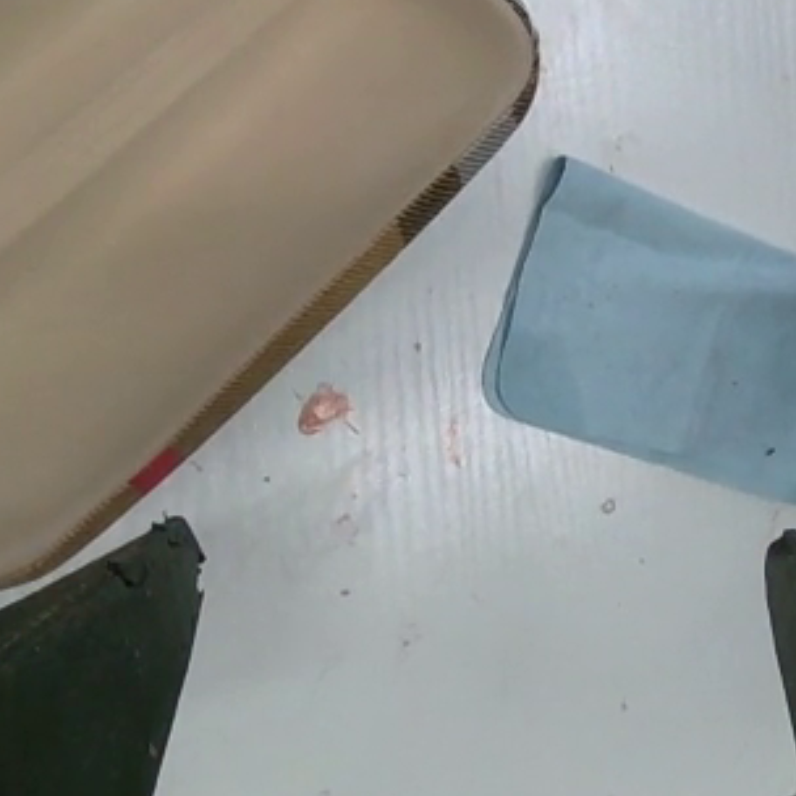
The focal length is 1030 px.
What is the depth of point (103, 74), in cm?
21.0
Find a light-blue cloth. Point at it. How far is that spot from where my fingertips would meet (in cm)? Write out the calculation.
Where the fingertips would meet: pixel (486, 555), depth ~ 14.9 cm
Light-blue cloth: pixel (671, 341), depth ~ 28.5 cm
Forward = object depth - fingertip depth = 28.5 - 14.9 = 13.6 cm
Right of the fingertips ~ 4.5 cm
Down from the fingertips ~ -4.2 cm
Straight-line distance = sqrt(forward**2 + right**2 + down**2) = sqrt(13.6**2 + 4.5**2 + (-4.2)**2) = 14.9 cm
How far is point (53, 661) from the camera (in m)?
0.104
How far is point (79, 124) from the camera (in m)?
0.210
